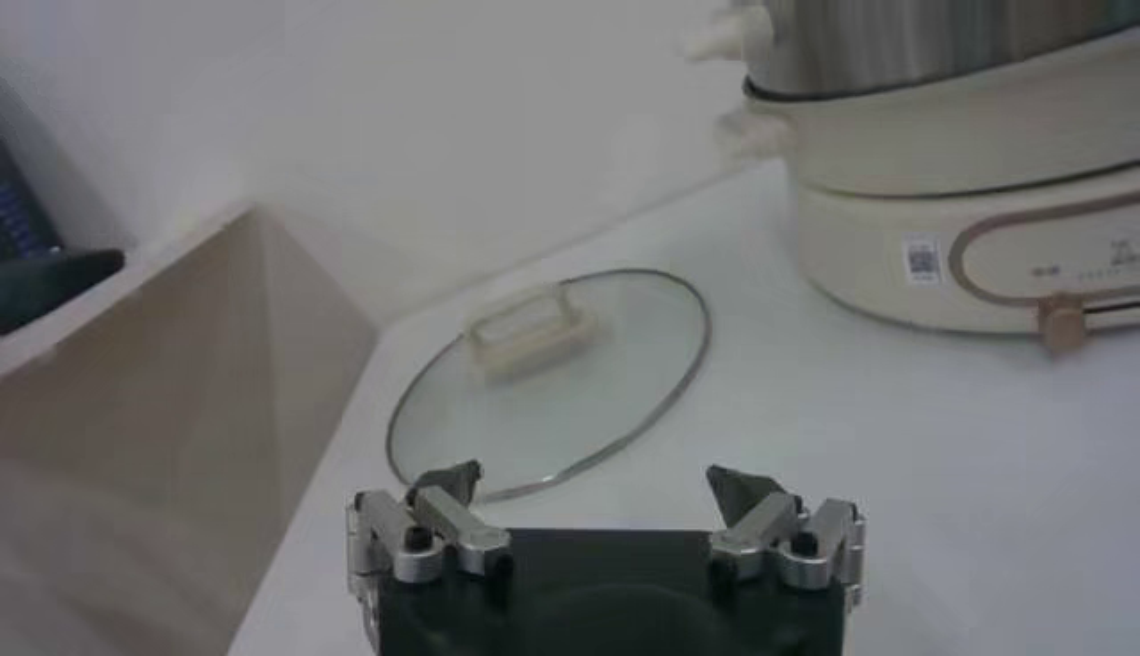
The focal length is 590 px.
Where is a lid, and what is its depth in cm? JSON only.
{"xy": [572, 362], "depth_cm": 47.0}
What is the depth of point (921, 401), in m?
0.30
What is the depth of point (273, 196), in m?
0.65
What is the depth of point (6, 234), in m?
0.61
